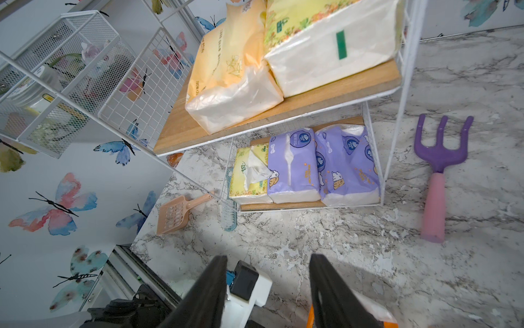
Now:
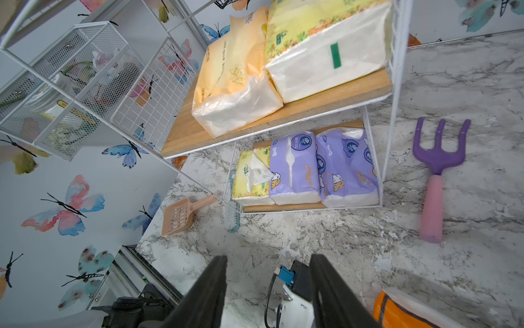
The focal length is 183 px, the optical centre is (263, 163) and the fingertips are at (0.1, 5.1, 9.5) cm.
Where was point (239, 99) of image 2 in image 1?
[236, 92]
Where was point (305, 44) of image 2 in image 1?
[309, 32]
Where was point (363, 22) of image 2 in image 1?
[373, 7]
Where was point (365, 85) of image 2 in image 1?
[372, 78]
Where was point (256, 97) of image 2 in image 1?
[254, 90]
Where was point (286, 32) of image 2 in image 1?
[287, 19]
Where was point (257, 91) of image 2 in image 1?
[256, 84]
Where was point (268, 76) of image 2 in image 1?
[267, 68]
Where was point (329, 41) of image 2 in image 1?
[334, 28]
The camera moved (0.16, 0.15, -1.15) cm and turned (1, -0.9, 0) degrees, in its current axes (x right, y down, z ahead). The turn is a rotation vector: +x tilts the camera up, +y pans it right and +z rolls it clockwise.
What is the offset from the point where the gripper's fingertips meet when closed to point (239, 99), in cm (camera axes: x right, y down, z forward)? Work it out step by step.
In image 1: (236, 92)
Lens distortion: small
Corrected for the turn = (236, 92) rotated by (-1, 0.9, 0) degrees = (239, 96)
Disparity in y = 96 − 99 = -3 px, too small to triangulate
Estimated depth ≈ 17.4 cm
Right of the camera ≈ -2.2 cm
Down from the camera ≈ -5.6 cm
From the fingertips = (right, down, depth) − fingertips = (-2.2, -5.6, 17.4) − (0.1, 5.1, 9.5) = (-2.3, -10.7, 7.9) cm
Would closing now pinch that exact spot? no
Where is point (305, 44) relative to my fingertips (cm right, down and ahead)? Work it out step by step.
In image 1: (309, 32)
Lens distortion: small
Corrected for the turn = (309, 32) rotated by (-1, 0.9, 0) degrees = (311, 36)
Disparity in y = 36 − 44 = -8 px, too small to triangulate
Estimated depth ≈ 14.1 cm
Right of the camera ≈ 3.3 cm
Down from the camera ≈ -8.5 cm
From the fingertips = (right, down, depth) − fingertips = (3.3, -8.5, 14.1) − (0.1, 5.1, 9.5) = (3.2, -13.6, 4.6) cm
Would closing now pinch that exact spot? no
